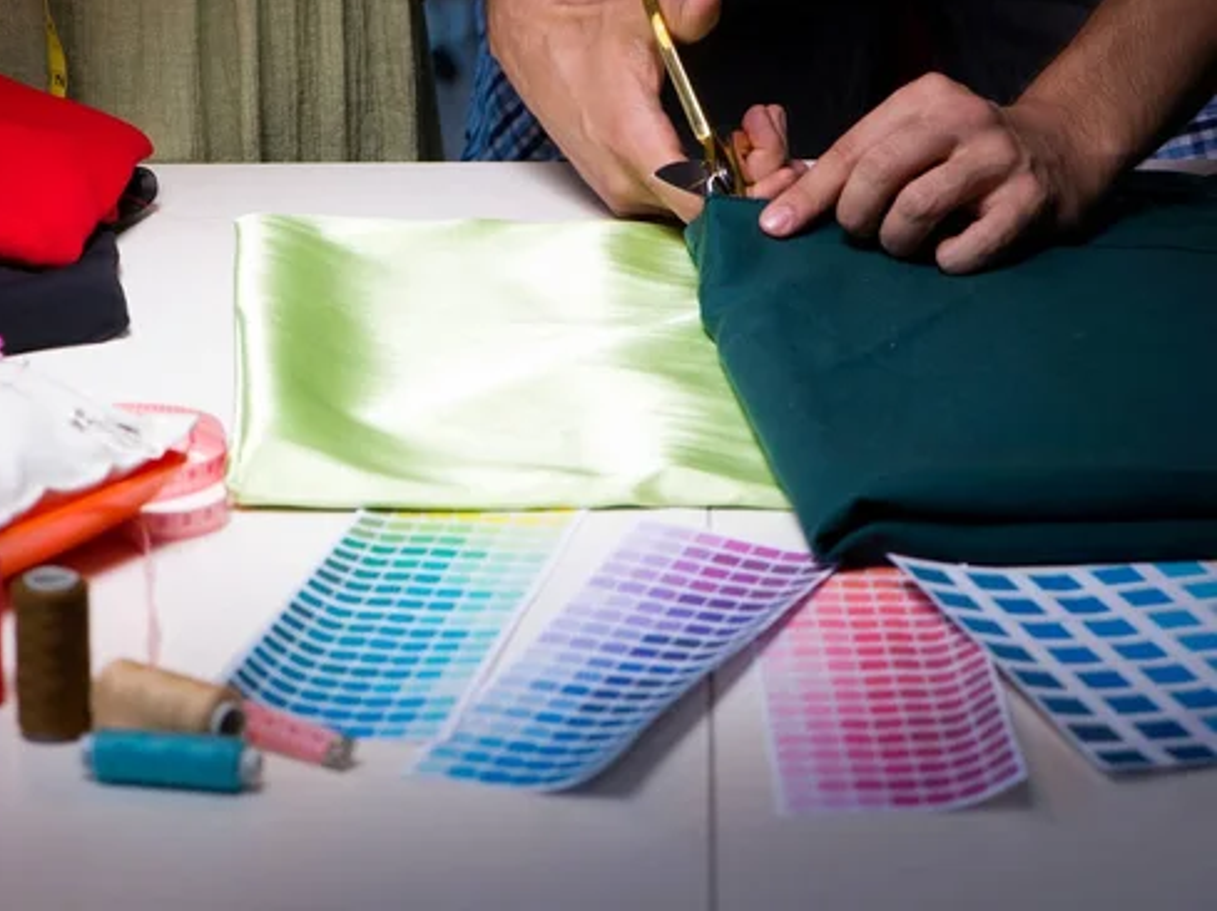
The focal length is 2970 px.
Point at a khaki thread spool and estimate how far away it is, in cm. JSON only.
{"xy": [53, 655], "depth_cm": 103.7}
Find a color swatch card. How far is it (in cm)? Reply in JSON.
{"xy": [618, 658], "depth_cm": 110.0}
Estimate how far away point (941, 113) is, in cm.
149.3
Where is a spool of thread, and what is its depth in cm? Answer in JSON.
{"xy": [172, 760], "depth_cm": 100.9}
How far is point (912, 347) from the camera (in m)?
1.344
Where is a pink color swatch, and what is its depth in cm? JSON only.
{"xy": [884, 705], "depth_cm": 107.4}
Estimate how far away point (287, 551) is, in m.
1.212
